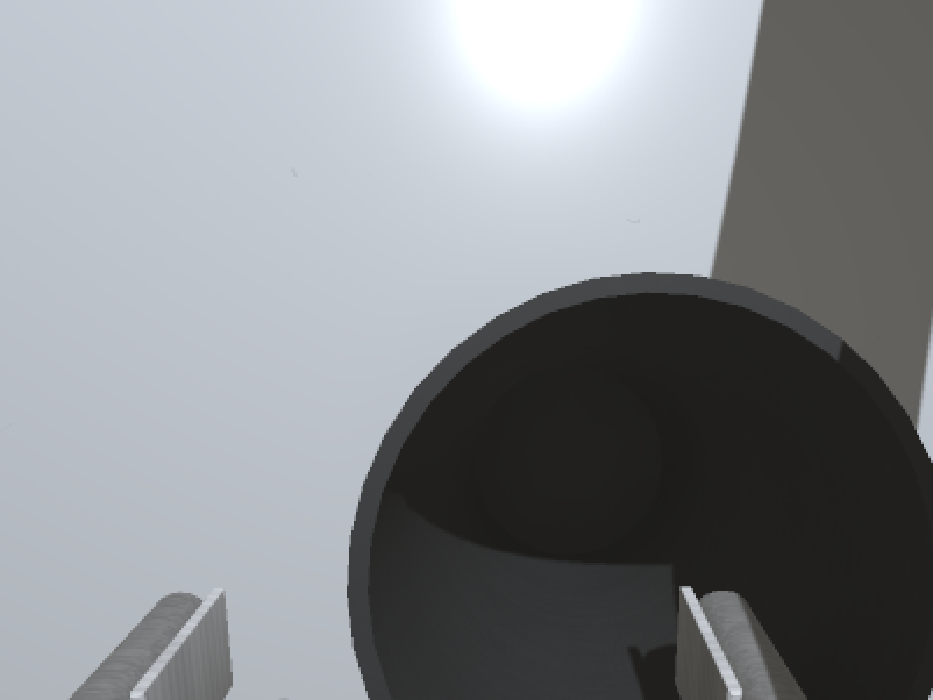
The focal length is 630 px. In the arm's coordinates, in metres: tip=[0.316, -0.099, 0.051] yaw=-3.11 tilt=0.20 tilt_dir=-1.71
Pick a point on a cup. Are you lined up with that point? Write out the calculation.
Cup: pixel (636, 510)
Where the gripper would land: (459, 589)
Offset right in the picture ≈ 0.051 m
Offset up in the picture ≈ 0.002 m
Picture right, in the arm's axes = (cos(yaw), sin(yaw)) = (cos(-3.11), sin(-3.11)) = (-1.000, -0.032)
Picture up, in the arm's axes = (-sin(yaw), cos(yaw)) = (0.032, -1.000)
Move = offset right * picture right + offset up * picture up = 0.051 * (-1.000, -0.032) + 0.002 * (0.032, -1.000) = (-0.051, -0.004) m
Goal = tip + move = (0.316, -0.099) + (-0.051, -0.004) = (0.265, -0.103) m
Distance to move = sqrt((-0.051)^2 + (-0.004)^2) = 0.051 m
Lined up (within 0.02 m)? 0.051 >= 0.02, so no
